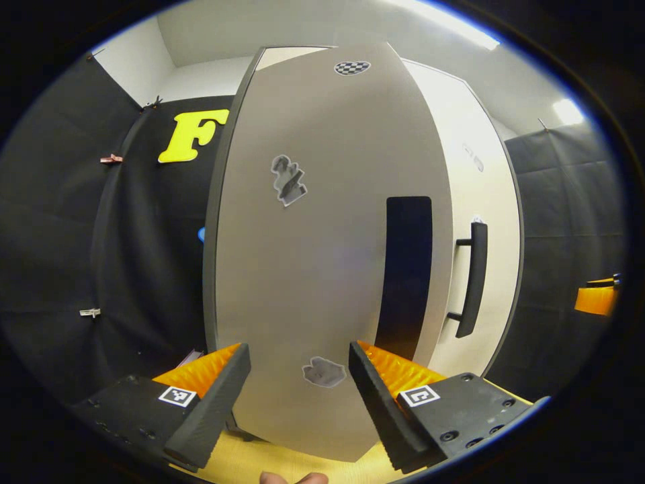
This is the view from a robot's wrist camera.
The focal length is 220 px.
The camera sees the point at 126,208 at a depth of 0.57 m.
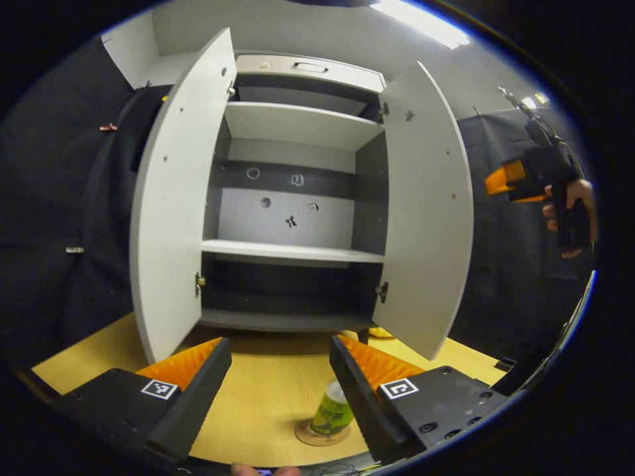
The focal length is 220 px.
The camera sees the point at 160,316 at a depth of 0.22 m.
